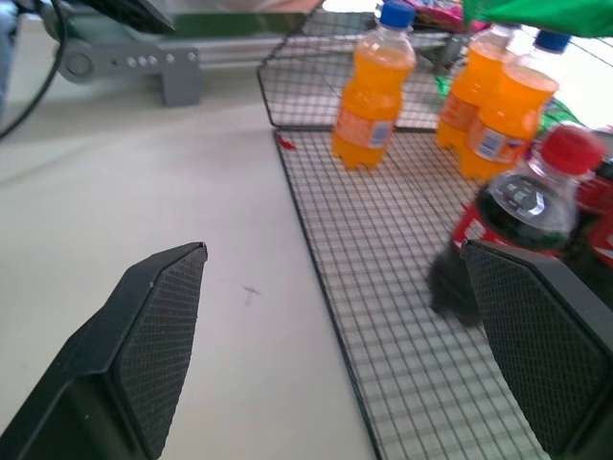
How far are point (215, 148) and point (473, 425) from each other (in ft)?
1.09

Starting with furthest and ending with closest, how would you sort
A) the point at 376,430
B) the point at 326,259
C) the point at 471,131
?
the point at 471,131
the point at 326,259
the point at 376,430

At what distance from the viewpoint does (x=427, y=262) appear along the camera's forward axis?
1.099ft

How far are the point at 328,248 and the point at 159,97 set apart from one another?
0.29 metres

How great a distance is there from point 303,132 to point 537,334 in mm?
402

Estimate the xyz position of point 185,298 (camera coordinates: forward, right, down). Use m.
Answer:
(0.085, -0.027, 0.015)

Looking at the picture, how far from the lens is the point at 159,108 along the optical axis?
43.3cm

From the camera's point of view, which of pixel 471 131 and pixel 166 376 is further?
pixel 471 131

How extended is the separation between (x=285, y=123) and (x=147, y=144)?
0.522 ft

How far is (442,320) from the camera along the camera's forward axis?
0.968ft

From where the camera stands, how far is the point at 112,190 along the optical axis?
0.33 metres

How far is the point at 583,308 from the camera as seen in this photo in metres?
0.06

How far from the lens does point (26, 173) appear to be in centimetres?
33.1

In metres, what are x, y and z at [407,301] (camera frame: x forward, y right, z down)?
(0.303, 0.083, 0.057)

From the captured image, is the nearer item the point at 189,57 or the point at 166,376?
the point at 166,376

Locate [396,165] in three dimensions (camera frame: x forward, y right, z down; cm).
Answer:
(43.0, 10.5, -7.3)

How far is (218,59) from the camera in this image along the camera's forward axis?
0.44m

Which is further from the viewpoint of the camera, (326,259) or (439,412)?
(326,259)

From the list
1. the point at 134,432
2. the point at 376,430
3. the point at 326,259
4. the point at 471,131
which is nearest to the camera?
the point at 134,432

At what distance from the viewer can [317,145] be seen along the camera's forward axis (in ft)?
1.43

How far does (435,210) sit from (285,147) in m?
0.17

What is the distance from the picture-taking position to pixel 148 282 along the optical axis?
0.07 metres
